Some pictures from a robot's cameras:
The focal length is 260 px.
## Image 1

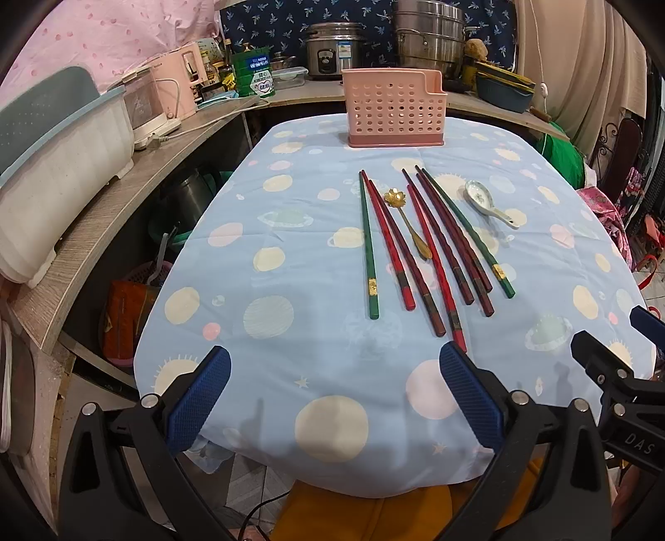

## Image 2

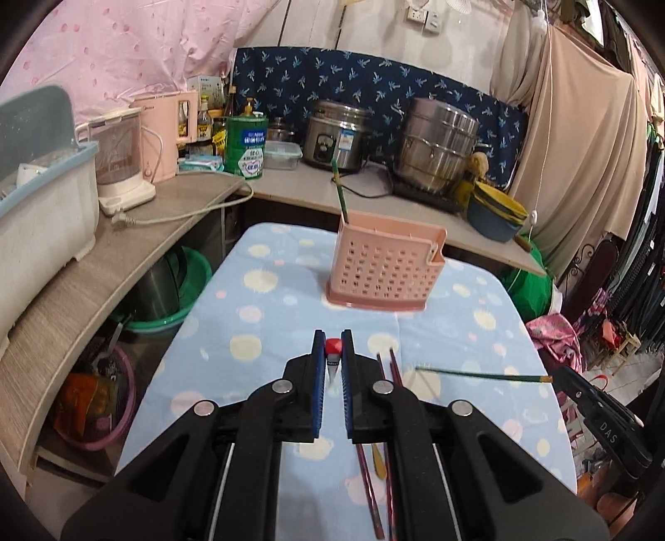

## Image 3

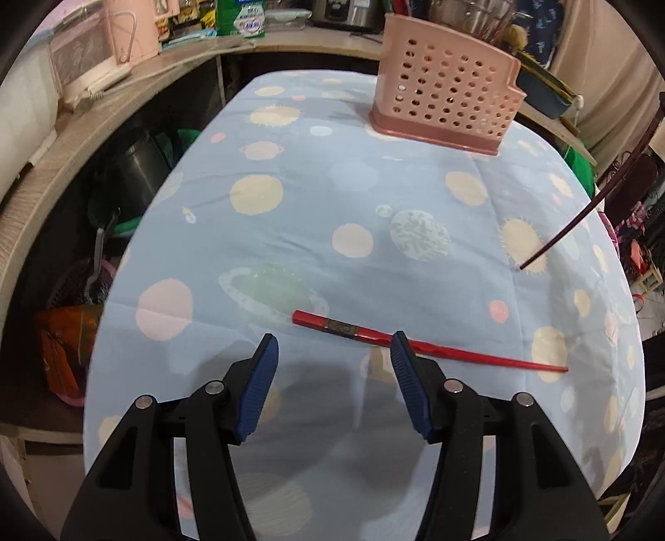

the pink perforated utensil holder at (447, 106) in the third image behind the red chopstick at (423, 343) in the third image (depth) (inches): 2.8
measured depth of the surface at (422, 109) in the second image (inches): 27.1
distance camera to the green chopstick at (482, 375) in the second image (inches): 13.7
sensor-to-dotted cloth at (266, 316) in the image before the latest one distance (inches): 15.0
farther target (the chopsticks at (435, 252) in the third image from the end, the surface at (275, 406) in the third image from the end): chopsticks at (435, 252) in the third image from the end
